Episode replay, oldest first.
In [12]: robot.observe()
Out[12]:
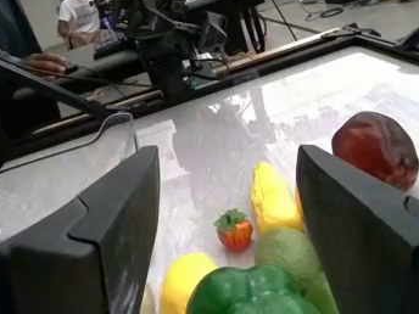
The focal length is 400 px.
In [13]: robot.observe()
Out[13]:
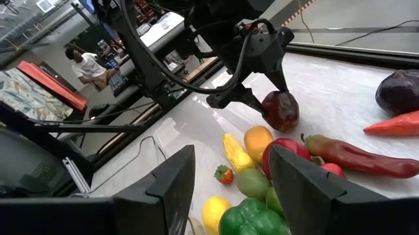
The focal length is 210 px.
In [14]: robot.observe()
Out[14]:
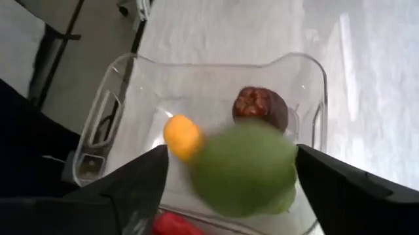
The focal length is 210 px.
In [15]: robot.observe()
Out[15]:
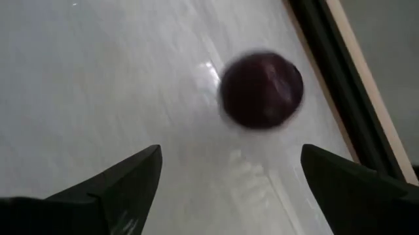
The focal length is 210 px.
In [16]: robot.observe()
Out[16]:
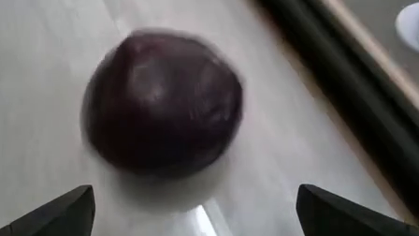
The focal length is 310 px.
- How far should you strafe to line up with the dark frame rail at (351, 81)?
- Right by 9.8 cm
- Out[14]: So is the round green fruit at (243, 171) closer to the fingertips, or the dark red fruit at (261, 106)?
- The round green fruit
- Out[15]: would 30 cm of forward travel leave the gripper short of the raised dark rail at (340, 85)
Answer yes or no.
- No
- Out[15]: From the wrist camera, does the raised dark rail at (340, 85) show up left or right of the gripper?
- Right
